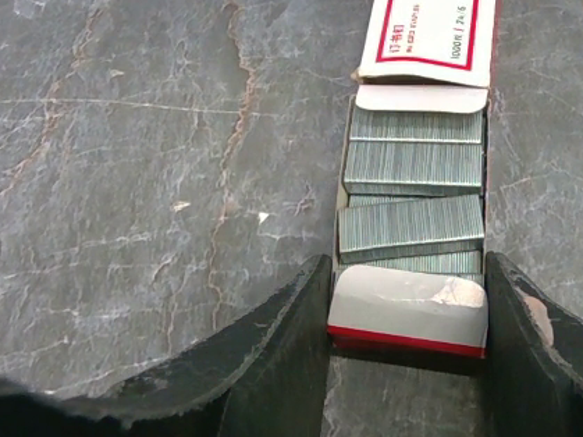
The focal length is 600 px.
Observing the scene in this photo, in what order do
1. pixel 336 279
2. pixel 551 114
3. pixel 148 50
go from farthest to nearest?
pixel 148 50 → pixel 551 114 → pixel 336 279

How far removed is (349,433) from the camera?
0.457ft

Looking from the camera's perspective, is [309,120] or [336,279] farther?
[309,120]

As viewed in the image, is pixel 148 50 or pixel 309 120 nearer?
pixel 309 120

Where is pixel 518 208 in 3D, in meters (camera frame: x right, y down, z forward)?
(0.060, -0.003, 0.153)

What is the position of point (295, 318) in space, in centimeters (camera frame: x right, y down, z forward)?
(0.1, 1.7, 10.5)

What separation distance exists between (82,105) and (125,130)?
0.063 feet

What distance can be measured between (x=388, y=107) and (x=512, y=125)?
3.9cm

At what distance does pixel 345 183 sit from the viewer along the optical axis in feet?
0.50

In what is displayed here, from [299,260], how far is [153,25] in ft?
0.34

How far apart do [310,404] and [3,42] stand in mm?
177

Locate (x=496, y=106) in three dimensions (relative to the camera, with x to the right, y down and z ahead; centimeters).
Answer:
(6.0, -3.3, 16.9)

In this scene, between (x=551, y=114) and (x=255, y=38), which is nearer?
(x=551, y=114)

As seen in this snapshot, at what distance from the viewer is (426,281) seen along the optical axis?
135mm

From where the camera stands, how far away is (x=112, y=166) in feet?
0.62

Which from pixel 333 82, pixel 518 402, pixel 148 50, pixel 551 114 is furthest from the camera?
pixel 148 50

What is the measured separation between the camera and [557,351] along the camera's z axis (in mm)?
82

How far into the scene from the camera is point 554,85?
0.17 meters

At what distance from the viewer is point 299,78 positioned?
189 mm

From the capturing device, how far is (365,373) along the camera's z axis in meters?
0.14

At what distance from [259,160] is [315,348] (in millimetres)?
76

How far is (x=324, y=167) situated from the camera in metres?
0.17

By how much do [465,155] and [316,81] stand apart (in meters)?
0.06
